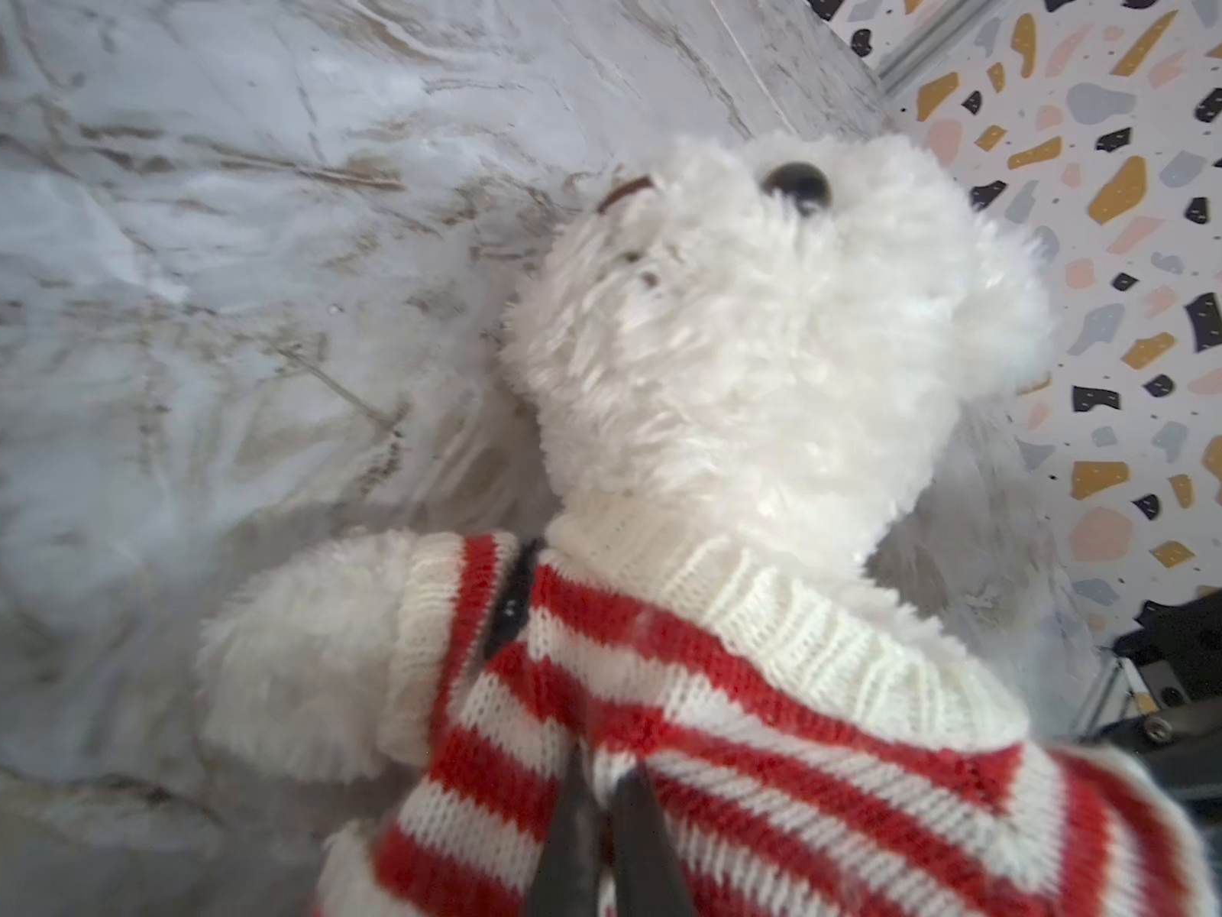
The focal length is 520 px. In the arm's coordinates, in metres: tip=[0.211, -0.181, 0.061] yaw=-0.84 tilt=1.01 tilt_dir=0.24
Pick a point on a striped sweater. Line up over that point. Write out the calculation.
Striped sweater: at (854, 781)
Where the gripper would land: (599, 781)
Error right in the image ≈ 0.019 m
Error up in the image ≈ 0.002 m
Image right, in the arm's axes = (cos(yaw), sin(yaw)) = (cos(-0.84), sin(-0.84)) = (0.667, -0.745)
Image up, in the arm's axes = (-sin(yaw), cos(yaw)) = (0.745, 0.667)
Move = error right · image right + error up · image up = 0.019 · (0.667, -0.745) + 0.002 · (0.745, 0.667) = (0.014, -0.013) m
New position = tip + move = (0.211, -0.181) + (0.014, -0.013) = (0.225, -0.194) m
Distance to move = √(0.014² + (-0.013)²) = 0.019 m
Lined up to begin with (within 0.02 m)? 0.019 < 0.02, so yes
